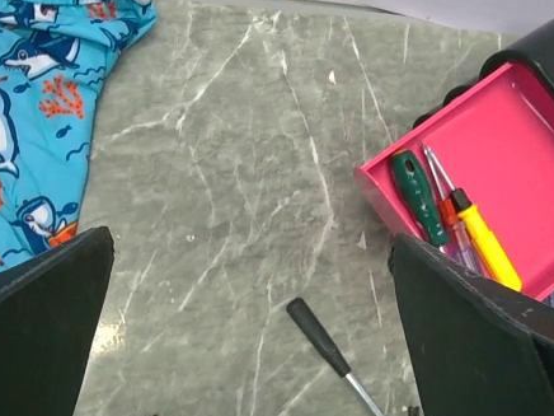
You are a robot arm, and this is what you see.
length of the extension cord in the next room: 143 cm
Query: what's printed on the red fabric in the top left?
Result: the fabric is actually blue, and it's printed with sharks and coral.
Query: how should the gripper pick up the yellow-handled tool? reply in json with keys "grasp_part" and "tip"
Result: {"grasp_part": "handle", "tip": "close gently around the yellow handle and lift it clear of the tools next to it"}
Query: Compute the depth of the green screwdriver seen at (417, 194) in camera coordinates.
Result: 0.419 m
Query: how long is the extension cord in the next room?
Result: the extension cord is 143 cm long.
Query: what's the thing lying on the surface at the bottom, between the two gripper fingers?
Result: a screwdriver with a black handle
